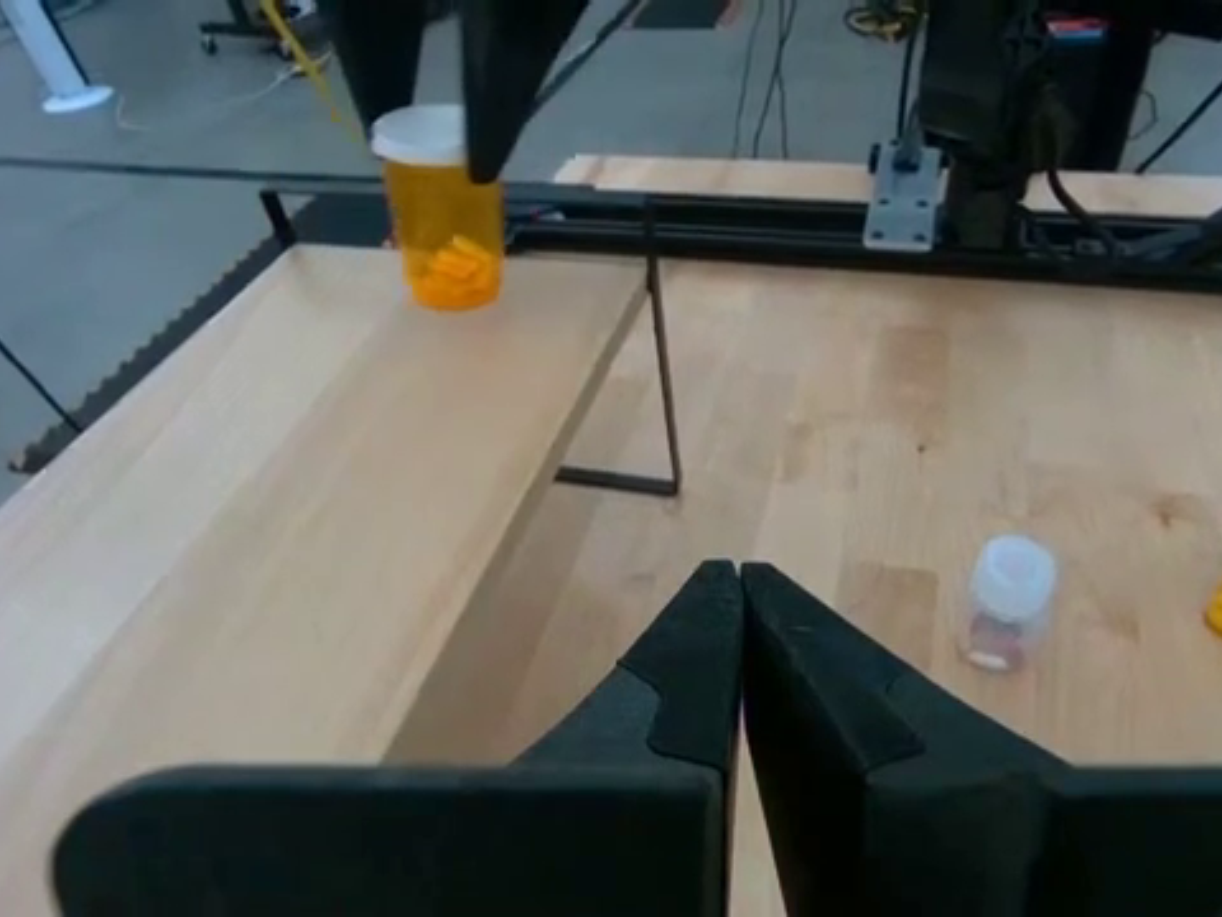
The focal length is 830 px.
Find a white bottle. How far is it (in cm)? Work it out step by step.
Position in the image: (1017, 571)
Endpoints: (971, 595), (1048, 611)
Span in pixels = sqrt((1048 - 971)^2 + (611 - 595)^2) = 79 px
Actual span ≈ 3.2 cm
Distance = focal length * actual span / span in pixels = 830 * 3.2 / 79 = 33.6 cm
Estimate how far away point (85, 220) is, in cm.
273.7
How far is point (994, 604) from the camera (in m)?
0.351
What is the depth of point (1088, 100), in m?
1.573
